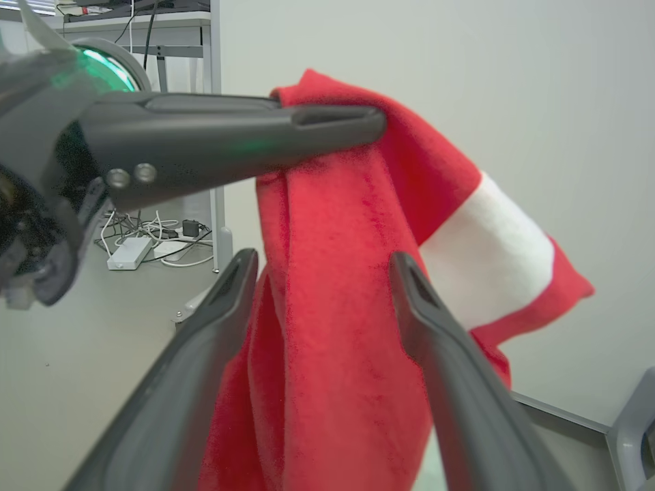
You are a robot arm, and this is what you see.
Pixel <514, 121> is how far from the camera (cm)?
I'd say 52.3 centimeters.
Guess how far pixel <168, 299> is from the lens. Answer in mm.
The depth is 1003 millimeters.
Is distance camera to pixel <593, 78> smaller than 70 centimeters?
yes
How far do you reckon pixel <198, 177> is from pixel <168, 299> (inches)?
Around 41.0 inches, point to point.
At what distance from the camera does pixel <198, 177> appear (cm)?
The camera is 8.1 centimeters from pixel <198, 177>.
